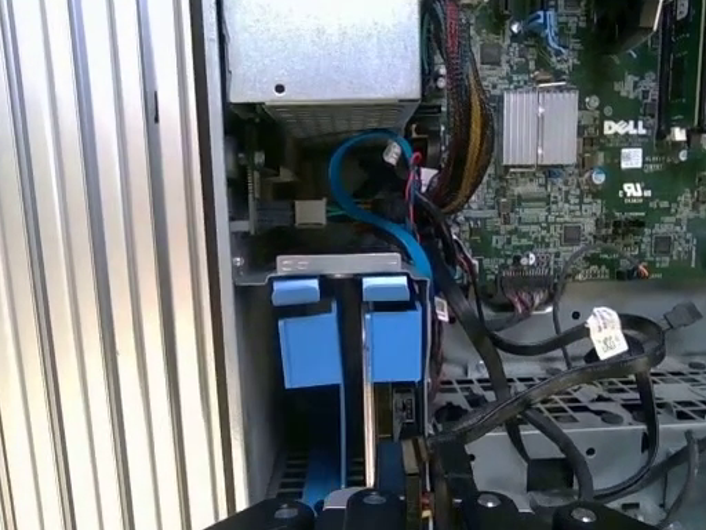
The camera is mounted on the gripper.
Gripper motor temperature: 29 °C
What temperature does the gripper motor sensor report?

The gripper motor temperature is 29 °C.

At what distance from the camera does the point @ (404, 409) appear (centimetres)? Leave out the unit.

20.5

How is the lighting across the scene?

The ridged metal on the left is brightly lit, while the recesses inside the computer case are dark.

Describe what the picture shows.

It shows the inside of an opened Dell computer from above, with its circuit board, cables and blue plastic parts exposed beside a ridged metal surface, and dark gripper parts at the bottom edge.

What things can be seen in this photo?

A green circuit board, a silver metal box, blue plastic drive-bay parts, black and blue cables, and a ridged metal panel are in view.

